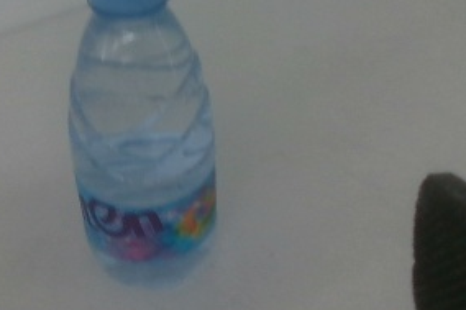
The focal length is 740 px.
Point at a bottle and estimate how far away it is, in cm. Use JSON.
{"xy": [138, 113], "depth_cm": 29.4}
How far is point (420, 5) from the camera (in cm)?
55.1
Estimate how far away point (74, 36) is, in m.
0.553
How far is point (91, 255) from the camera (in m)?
0.382
